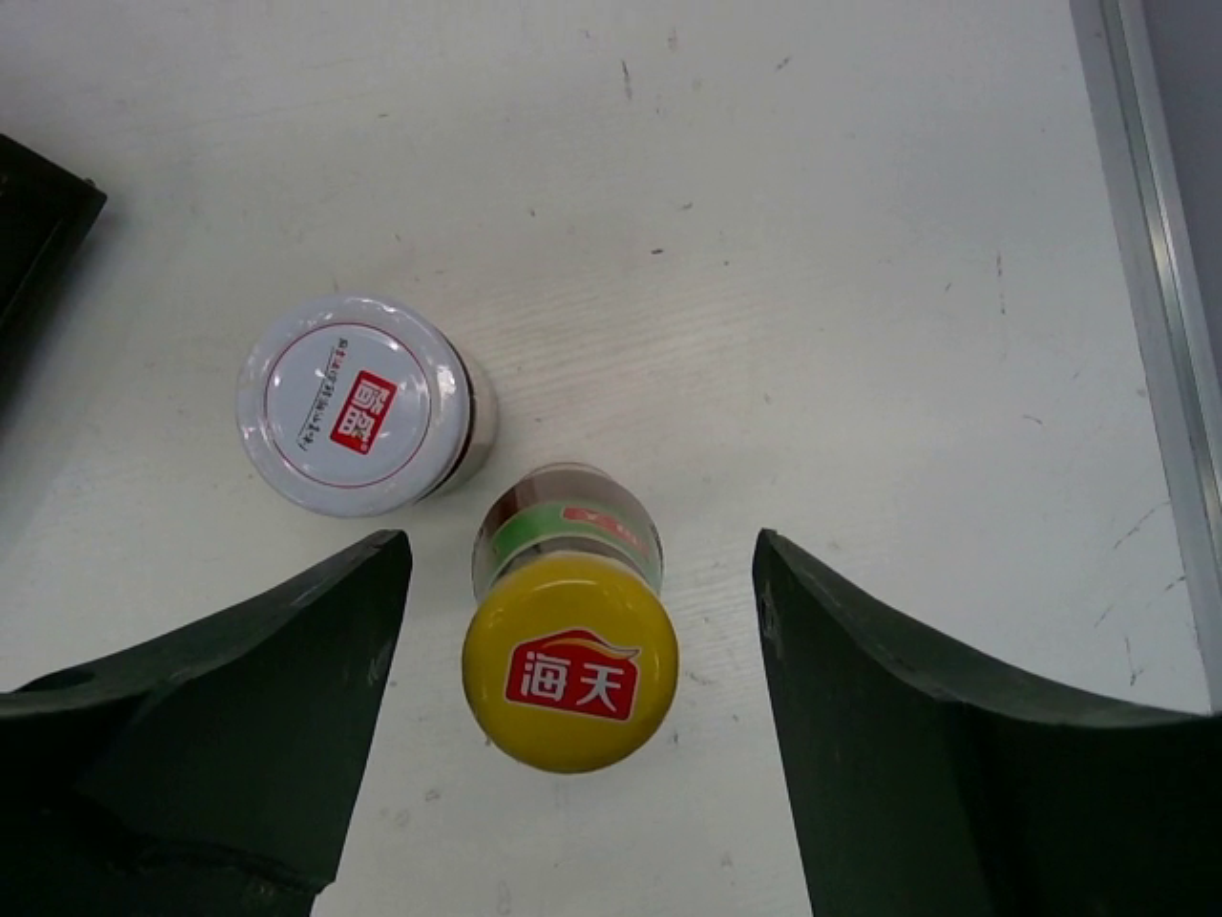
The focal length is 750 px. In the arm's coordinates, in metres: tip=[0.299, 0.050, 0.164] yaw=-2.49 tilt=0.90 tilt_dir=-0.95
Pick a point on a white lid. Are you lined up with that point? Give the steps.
White lid: pixel (354, 405)
Where the gripper would land if lowered vertically: (580, 553)
Offset right in the image: about -0.061 m
Offset up in the image: about 0.034 m
Image right, in the arm's axes = (cos(yaw), sin(yaw)) = (cos(-2.49), sin(-2.49)) = (-0.795, -0.606)
Image up, in the arm's axes = (-sin(yaw), cos(yaw)) = (0.606, -0.795)
Move = offset right * image right + offset up * image up = -0.061 * (-0.795, -0.606) + 0.034 * (0.606, -0.795) = (0.069, 0.010) m
Goal = tip + move = (0.299, 0.050) + (0.069, 0.010) = (0.368, 0.060) m
Length of the move = sqrt(0.069^2 + 0.010^2) = 0.070 m
Lined up (within 0.02 m)? 0.070 >= 0.02, so no
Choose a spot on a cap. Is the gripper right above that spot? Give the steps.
Cap: pixel (569, 661)
Where the gripper would land if lowered vertically: (580, 553)
Offset right in the image: about -0.001 m
Offset up in the image: about -0.012 m
Image right, in the arm's axes = (cos(yaw), sin(yaw)) = (cos(-2.49), sin(-2.49)) = (-0.795, -0.606)
Image up, in the arm's axes = (-sin(yaw), cos(yaw)) = (0.606, -0.795)
Move = offset right * image right + offset up * image up = -0.001 * (-0.795, -0.606) + (-0.012) * (0.606, -0.795) = (-0.006, 0.010) m
Goal = tip + move = (0.299, 0.050) + (-0.006, 0.010) = (0.293, 0.060) m
Length of the move = sqrt((-0.006)^2 + 0.010^2) = 0.012 m
Lined up (within 0.02 m)? 0.012 < 0.02, so yes
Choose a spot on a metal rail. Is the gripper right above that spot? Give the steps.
Metal rail: pixel (1146, 230)
Where the gripper would land if lowered vertically: (580, 553)
Offset right in the image: about 0.242 m
Offset up in the image: about 0.122 m
Image right, in the arm's axes = (cos(yaw), sin(yaw)) = (cos(-2.49), sin(-2.49)) = (-0.795, -0.606)
Image up, in the arm's axes = (-sin(yaw), cos(yaw)) = (0.606, -0.795)
Move = offset right * image right + offset up * image up = 0.242 * (-0.795, -0.606) + 0.122 * (0.606, -0.795) = (-0.118, -0.244) m
Goal = tip + move = (0.299, 0.050) + (-0.118, -0.244) = (0.181, -0.194) m
Length of the move = sqrt((-0.118)^2 + (-0.244)^2) = 0.271 m
Lined up (within 0.02 m)? 0.271 >= 0.02, so no
